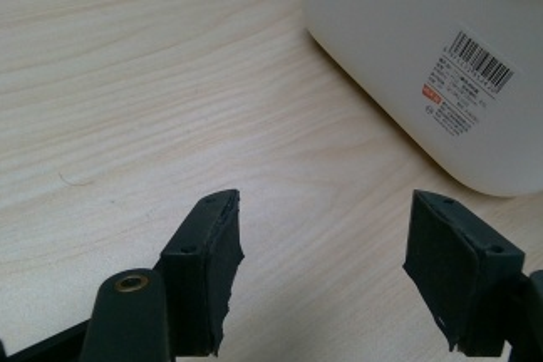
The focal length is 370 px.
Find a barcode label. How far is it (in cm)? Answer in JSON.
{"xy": [466, 51], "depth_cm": 12.8}
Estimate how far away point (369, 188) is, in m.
0.167
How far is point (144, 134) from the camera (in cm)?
16.6
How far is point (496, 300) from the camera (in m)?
0.065
